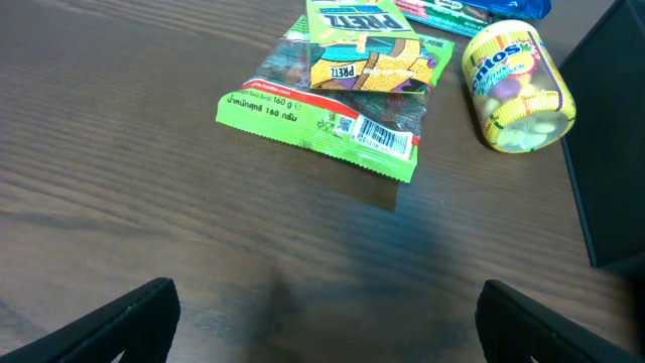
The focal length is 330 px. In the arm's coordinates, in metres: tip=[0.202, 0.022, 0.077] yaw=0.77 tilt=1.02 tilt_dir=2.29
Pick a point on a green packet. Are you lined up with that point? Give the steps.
Green packet: pixel (359, 126)
Where the gripper would land if it went straight down: (308, 338)
Error right in the picture ~ 0.027 m
Error up in the picture ~ 0.123 m
Picture right, in the arm's axes = (cos(yaw), sin(yaw)) = (cos(0.77), sin(0.77)) = (0.718, 0.696)
Picture up, in the arm's axes = (-sin(yaw), cos(yaw)) = (-0.696, 0.718)
Move = error right * picture right + error up * picture up = 0.027 * (0.718, 0.696) + 0.123 * (-0.696, 0.718) = (-0.066, 0.107) m
Goal = tip + move = (0.202, 0.022) + (-0.066, 0.107) = (0.136, 0.129) m
Distance to move = sqrt((-0.066)**2 + 0.107**2) = 0.126 m
Lined up (within 0.02 m)? 0.126 >= 0.02, so no
